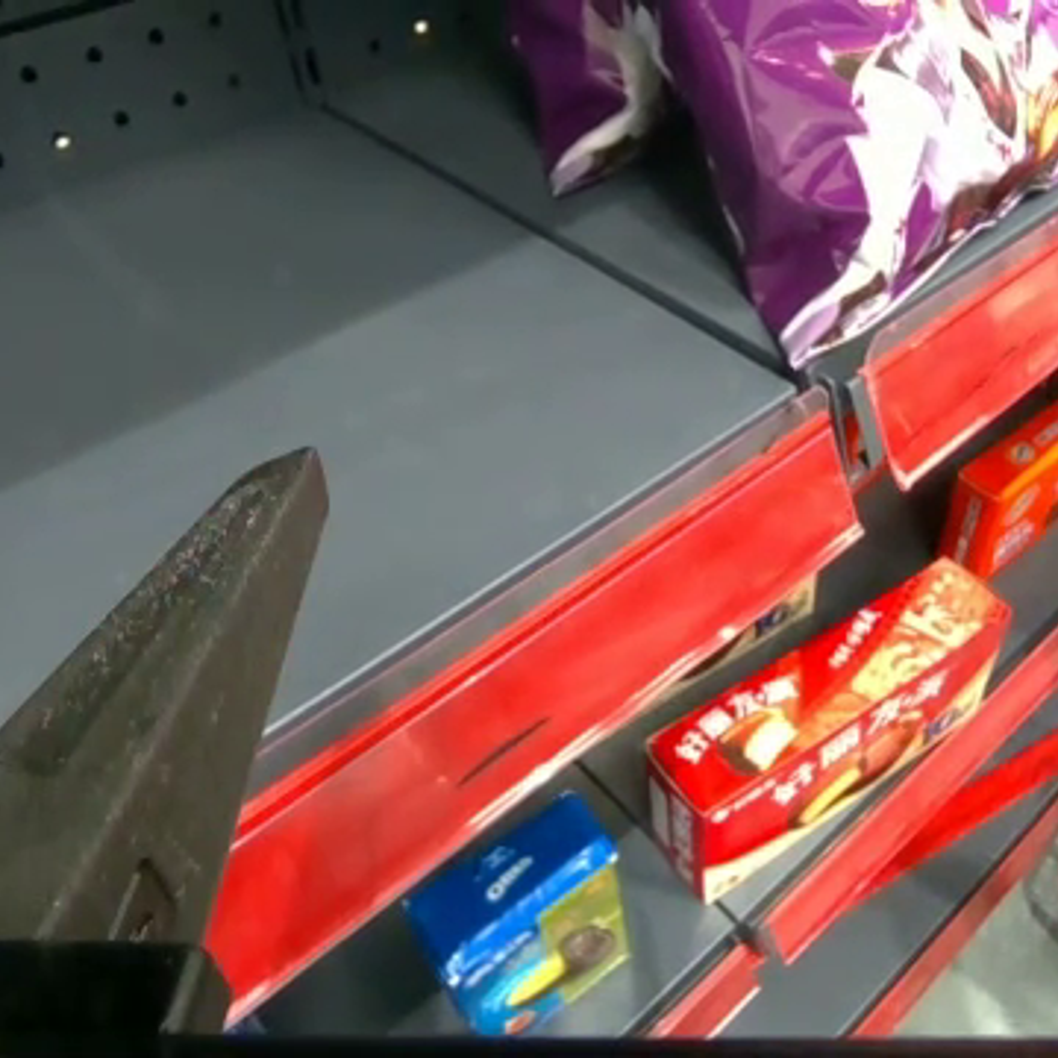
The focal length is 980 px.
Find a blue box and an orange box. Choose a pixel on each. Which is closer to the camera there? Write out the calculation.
Blue box: pixel (515, 912), depth ≈ 46.7 cm
Orange box: pixel (1018, 480), depth ≈ 70.1 cm
Comparison: 46.7 < 70.1
Answer: blue box
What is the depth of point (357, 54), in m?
0.42
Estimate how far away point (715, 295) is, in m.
0.31
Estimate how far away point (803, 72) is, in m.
0.25
